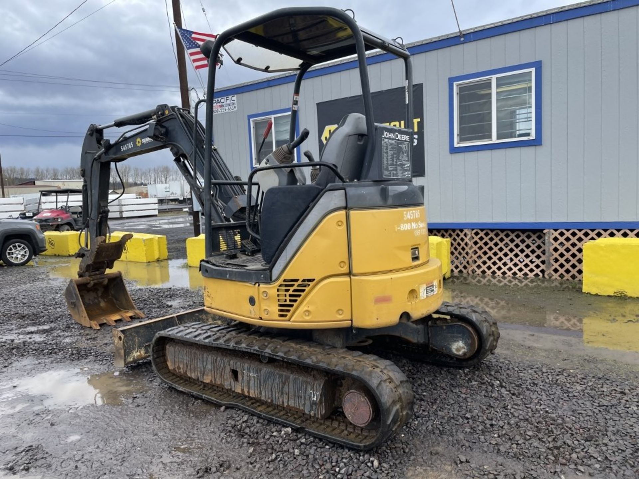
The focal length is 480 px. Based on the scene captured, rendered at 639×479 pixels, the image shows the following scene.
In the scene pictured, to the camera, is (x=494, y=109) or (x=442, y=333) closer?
(x=442, y=333)

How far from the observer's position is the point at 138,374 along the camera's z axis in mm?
5383

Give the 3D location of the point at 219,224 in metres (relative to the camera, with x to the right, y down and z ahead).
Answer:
(-0.97, -0.14, 4.70)

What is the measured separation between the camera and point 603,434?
3676 millimetres

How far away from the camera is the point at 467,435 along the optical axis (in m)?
3.74

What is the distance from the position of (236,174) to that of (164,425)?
9960 mm

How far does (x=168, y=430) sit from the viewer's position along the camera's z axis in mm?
4055

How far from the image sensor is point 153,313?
7.84 meters

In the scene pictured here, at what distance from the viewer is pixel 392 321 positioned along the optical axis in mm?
3752

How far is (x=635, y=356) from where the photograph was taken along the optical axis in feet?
17.1

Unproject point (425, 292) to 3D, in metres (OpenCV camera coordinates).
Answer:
(0.89, 0.45, 4.05)

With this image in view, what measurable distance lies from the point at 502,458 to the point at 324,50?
4029 millimetres

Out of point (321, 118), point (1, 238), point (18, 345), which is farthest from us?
point (1, 238)

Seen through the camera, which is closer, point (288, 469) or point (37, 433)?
point (288, 469)

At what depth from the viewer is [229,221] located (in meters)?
5.09

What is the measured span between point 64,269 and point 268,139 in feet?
21.8

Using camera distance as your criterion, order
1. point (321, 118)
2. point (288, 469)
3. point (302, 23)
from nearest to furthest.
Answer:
point (288, 469)
point (302, 23)
point (321, 118)

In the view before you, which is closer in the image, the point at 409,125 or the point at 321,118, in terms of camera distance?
the point at 409,125

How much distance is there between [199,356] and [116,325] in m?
3.14

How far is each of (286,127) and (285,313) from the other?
9105mm

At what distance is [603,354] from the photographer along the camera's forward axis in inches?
210

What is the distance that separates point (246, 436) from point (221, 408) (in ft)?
1.90

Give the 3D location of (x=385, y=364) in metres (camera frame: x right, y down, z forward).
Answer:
(0.50, 0.94, 3.60)
